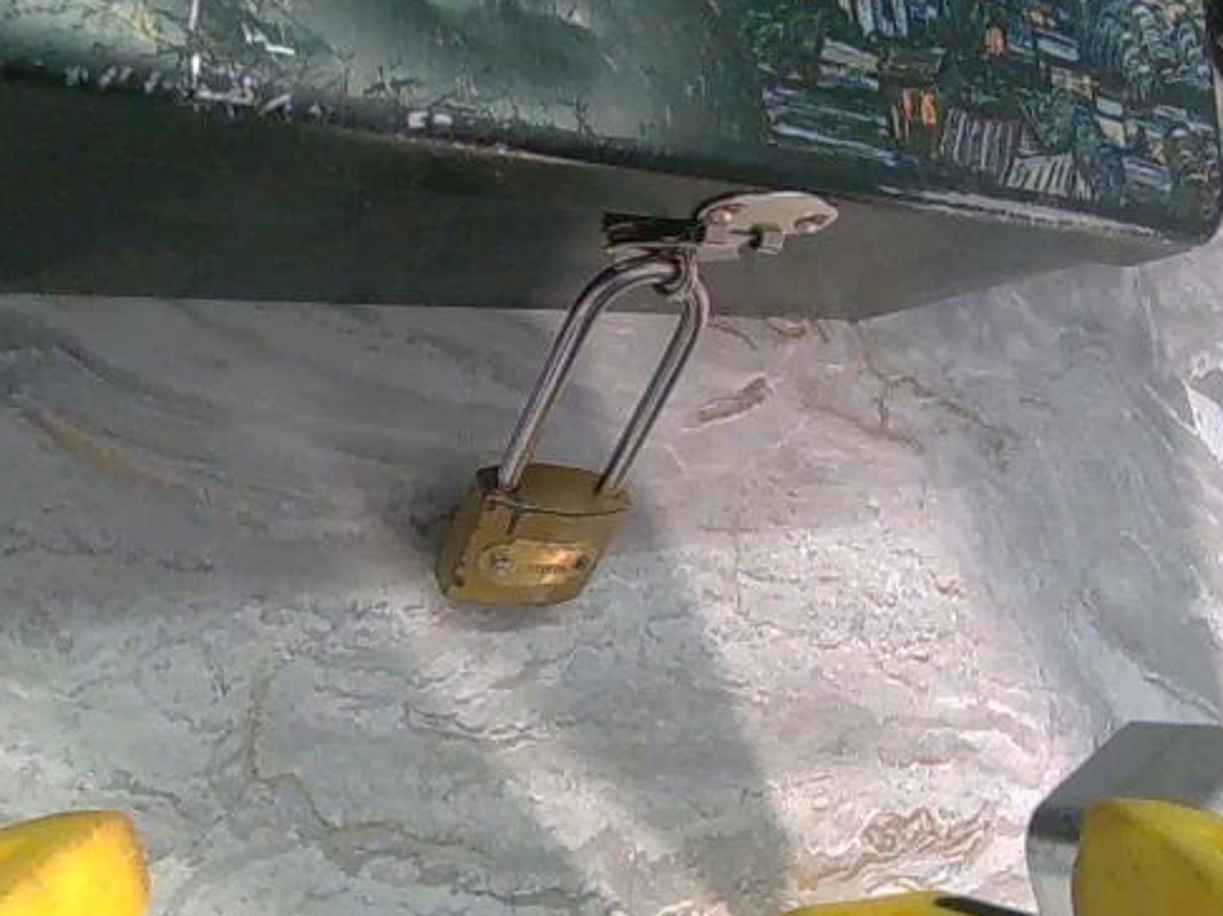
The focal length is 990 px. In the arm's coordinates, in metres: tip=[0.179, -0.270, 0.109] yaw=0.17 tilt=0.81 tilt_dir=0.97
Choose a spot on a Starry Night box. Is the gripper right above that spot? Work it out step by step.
Starry Night box: pixel (527, 36)
Where the gripper would land: (276, 738)
Error right in the image ≈ -0.005 m, after correcting for the viewing angle (in raw pixels, the point is right of the landing spot)
Error up in the image ≈ 0.085 m
Image right, in the arm's axes = (cos(yaw), sin(yaw)) = (cos(0.17), sin(0.17)) = (0.986, 0.169)
Image up, in the arm's axes = (-sin(yaw), cos(yaw)) = (-0.169, 0.986)
Move = error right * image right + error up * image up = -0.005 * (0.986, 0.169) + 0.085 * (-0.169, 0.986) = (-0.019, 0.083) m
Target = tip + move = (0.179, -0.270) + (-0.019, 0.083) = (0.160, -0.187) m
Distance to move = sqrt((-0.019)^2 + 0.083^2) = 0.085 m
Lined up (within 0.02 m)? 0.085 >= 0.02, so no
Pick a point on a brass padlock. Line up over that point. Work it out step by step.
Brass padlock: pixel (534, 534)
Where the gripper would land: (276, 738)
Error right in the image ≈ 0.037 m
Error up in the image ≈ 0.035 m
Image right, in the arm's axes = (cos(yaw), sin(yaw)) = (cos(0.17), sin(0.17)) = (0.986, 0.169)
Image up, in the arm's axes = (-sin(yaw), cos(yaw)) = (-0.169, 0.986)
Move = error right * image right + error up * image up = 0.037 * (0.986, 0.169) + 0.035 * (-0.169, 0.986) = (0.031, 0.041) m
Target = tip + move = (0.179, -0.270) + (0.031, 0.041) = (0.210, -0.229) m
Distance to move = sqrt(0.031^2 + 0.041^2) = 0.051 m
Lined up before moving (within 0.02 m)? 0.051 >= 0.02, so no
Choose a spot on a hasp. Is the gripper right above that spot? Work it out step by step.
Hasp: pixel (741, 217)
Where the gripper would land: (276, 738)
Error right in the image ≈ 0.034 m
Error up in the image ≈ 0.075 m
Image right, in the arm's axes = (cos(yaw), sin(yaw)) = (cos(0.17), sin(0.17)) = (0.986, 0.169)
Image up, in the arm's axes = (-sin(yaw), cos(yaw)) = (-0.169, 0.986)
Move = error right * image right + error up * image up = 0.034 * (0.986, 0.169) + 0.075 * (-0.169, 0.986) = (0.021, 0.080) m
Target = tip + move = (0.179, -0.270) + (0.021, 0.080) = (0.200, -0.190) m
Distance to move = sqrt(0.021^2 + 0.080^2) = 0.083 m
Lined up (within 0.02 m)? 0.083 >= 0.02, so no
